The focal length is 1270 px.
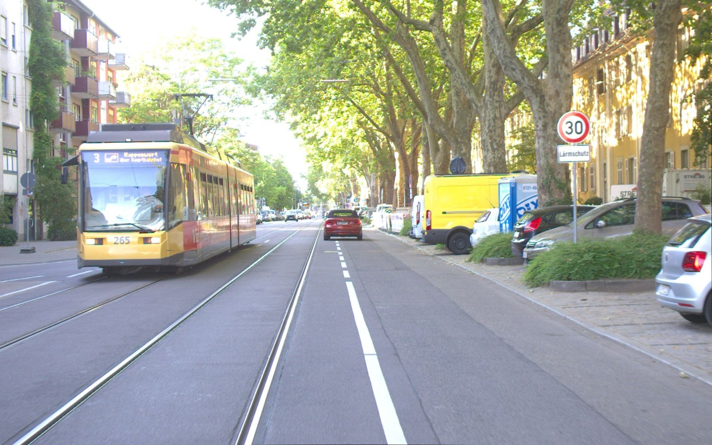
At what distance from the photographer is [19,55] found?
62674mm

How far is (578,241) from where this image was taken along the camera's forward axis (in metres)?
24.2

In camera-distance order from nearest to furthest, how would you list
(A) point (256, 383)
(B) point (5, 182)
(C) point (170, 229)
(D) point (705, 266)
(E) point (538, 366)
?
1. (A) point (256, 383)
2. (E) point (538, 366)
3. (D) point (705, 266)
4. (C) point (170, 229)
5. (B) point (5, 182)

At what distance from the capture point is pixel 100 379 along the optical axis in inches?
445

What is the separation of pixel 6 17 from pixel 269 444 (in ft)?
183

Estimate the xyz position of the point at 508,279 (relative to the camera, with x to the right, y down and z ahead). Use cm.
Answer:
(323, 127, 2641)

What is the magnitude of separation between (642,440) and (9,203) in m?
49.0

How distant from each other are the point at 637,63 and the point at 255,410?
213 ft

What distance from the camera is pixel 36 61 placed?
6620cm

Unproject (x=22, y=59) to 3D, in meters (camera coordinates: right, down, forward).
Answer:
(-16.54, -7.87, 63.54)

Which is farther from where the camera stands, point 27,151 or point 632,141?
point 632,141

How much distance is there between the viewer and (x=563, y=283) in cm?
2223

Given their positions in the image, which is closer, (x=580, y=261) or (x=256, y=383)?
(x=256, y=383)

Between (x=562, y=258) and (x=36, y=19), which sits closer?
(x=562, y=258)

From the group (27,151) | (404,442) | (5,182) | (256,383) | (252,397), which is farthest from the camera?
(27,151)

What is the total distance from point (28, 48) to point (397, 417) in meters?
59.0

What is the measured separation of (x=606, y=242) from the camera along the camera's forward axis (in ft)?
86.7

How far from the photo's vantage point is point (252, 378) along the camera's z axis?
11.2 metres

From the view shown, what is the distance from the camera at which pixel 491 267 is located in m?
30.9

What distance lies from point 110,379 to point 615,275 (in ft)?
41.7

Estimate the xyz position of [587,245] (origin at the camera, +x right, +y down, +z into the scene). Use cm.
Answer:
(422, 49, 2288)

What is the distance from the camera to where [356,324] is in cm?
1626

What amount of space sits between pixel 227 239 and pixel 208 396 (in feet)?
80.8
